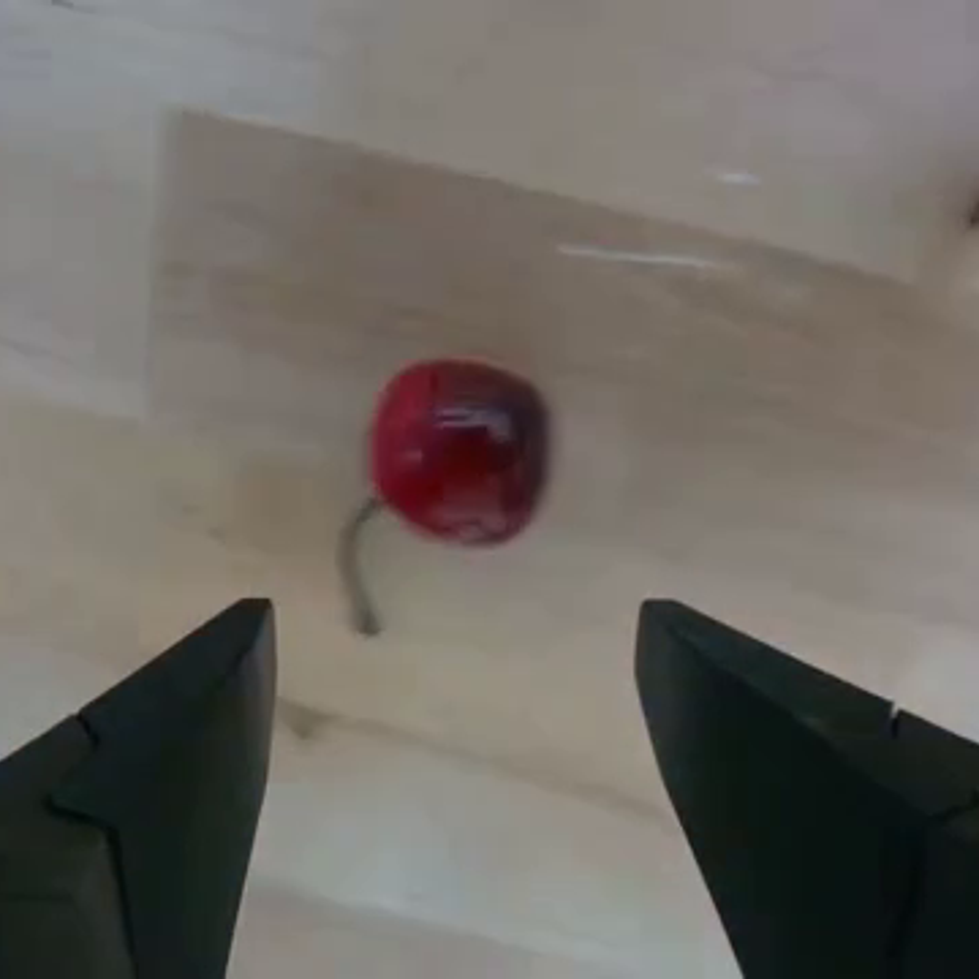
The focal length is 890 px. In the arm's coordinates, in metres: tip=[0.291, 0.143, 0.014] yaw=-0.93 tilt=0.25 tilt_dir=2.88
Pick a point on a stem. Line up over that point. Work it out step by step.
Stem: at (352, 567)
Spot straight below the gripper: (498, 555)
Offset right in the image ≈ -0.022 m
Offset up in the image ≈ -0.004 m
Image right, in the arm's axes = (cos(yaw), sin(yaw)) = (cos(-0.93), sin(-0.93)) = (0.598, -0.802)
Image up, in the arm's axes = (-sin(yaw), cos(yaw)) = (0.802, 0.598)
Move = offset right × image right + offset up × image up = -0.022 × (0.598, -0.802) + (-0.004) × (0.802, 0.598) = (-0.016, 0.015) m
New position = tip + move = (0.291, 0.143) + (-0.016, 0.015) = (0.275, 0.158) m
Length of the move = √((-0.016)² + 0.015²) = 0.022 m
Lined up before moving (within 0.02 m)? 0.022 ≥ 0.02, so no
